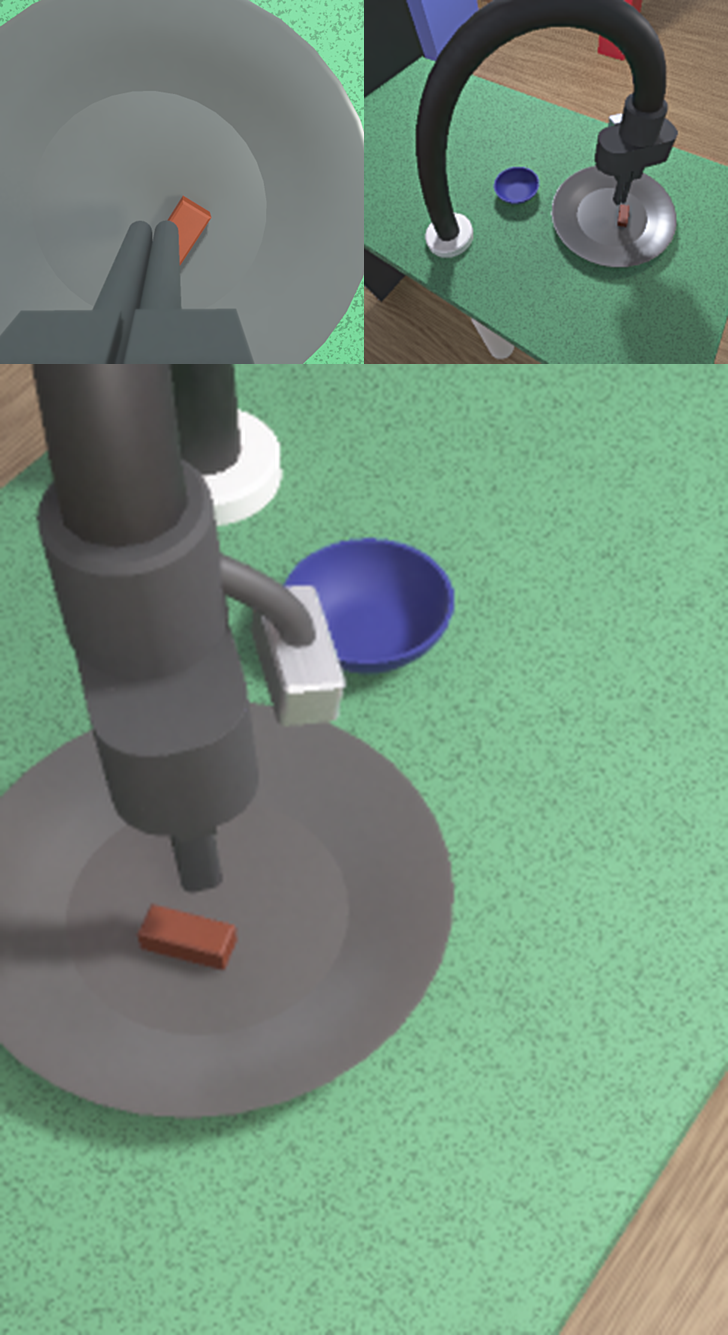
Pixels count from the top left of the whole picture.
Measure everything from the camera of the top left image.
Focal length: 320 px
the plate located at column 143, row 139 depth estimate: 186 millimeters
point column 350, row 247 camera distance: 176 millimeters
camera range to the block located at column 189, row 223: 176 millimeters
point column 185, row 63 depth (from camera): 174 millimeters
depth at point column 335, row 170: 173 millimeters
point column 58, row 288 depth (from camera): 199 millimeters
the plate located at column 143, row 139 to the block located at column 189, row 223 dist: 55 millimeters
